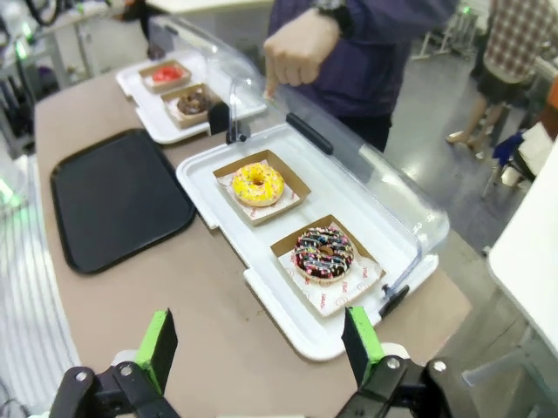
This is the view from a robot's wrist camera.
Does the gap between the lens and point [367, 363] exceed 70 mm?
Yes.
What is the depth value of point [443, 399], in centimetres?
Roughly 7.6 cm.
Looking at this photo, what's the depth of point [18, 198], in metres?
Roughly 0.698 m.
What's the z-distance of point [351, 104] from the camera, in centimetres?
Roughly 79.4 cm.
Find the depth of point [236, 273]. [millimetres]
Roughly 490 mm.
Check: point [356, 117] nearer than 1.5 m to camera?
Yes.
